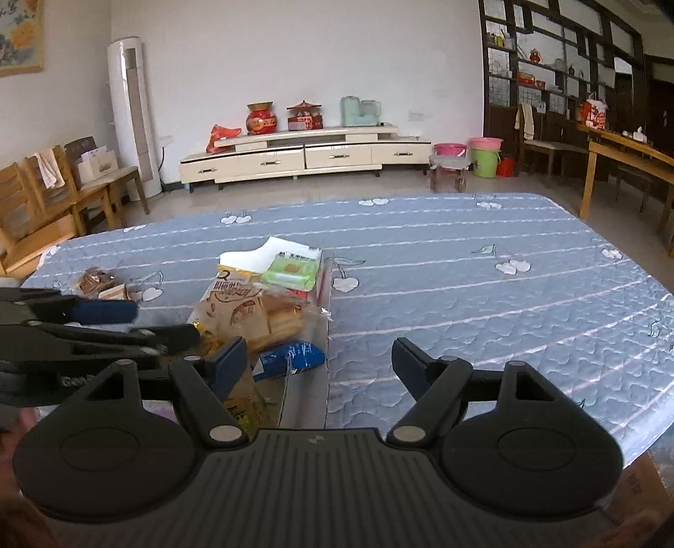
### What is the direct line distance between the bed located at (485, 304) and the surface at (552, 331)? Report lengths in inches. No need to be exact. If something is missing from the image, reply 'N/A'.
4 inches

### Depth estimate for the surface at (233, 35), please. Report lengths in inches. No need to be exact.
86 inches

